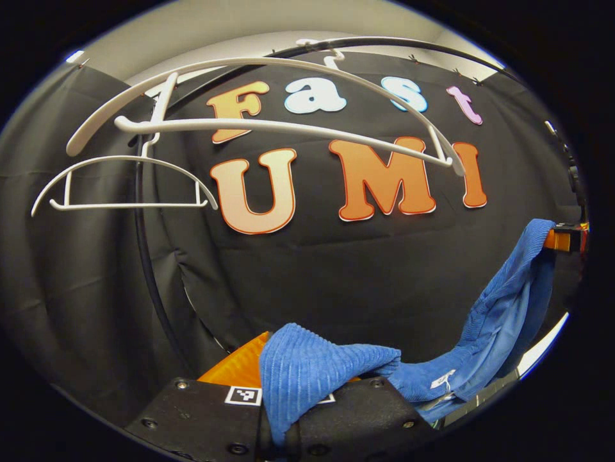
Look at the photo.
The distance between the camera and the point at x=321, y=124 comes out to 65.8 cm.
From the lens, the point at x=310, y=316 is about 74.8 cm away.
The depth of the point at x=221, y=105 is 67.8 cm.
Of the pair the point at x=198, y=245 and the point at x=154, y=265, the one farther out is the point at x=198, y=245.
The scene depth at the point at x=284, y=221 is 71.2 cm.
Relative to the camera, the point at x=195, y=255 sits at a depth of 71.5 cm.
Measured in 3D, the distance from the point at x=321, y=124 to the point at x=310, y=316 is 83.1 cm.
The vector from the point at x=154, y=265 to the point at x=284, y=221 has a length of 51.0 cm.
